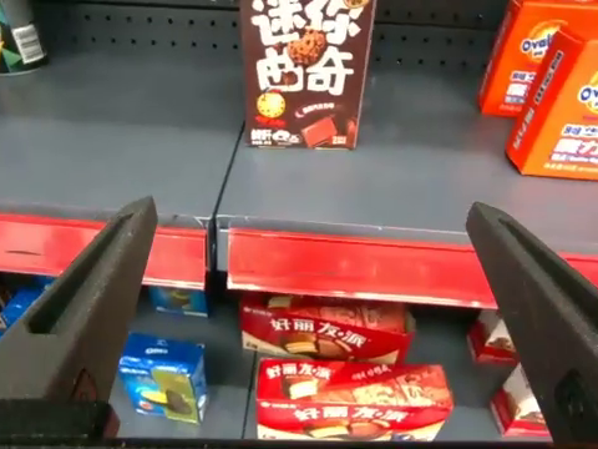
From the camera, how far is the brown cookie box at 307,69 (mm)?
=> The brown cookie box at 307,69 is at a depth of 279 millimeters.
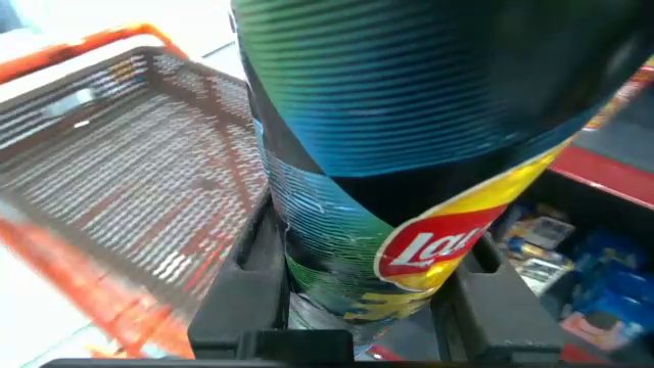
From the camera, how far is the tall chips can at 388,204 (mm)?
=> The tall chips can at 388,204 is at a depth of 53 millimeters.
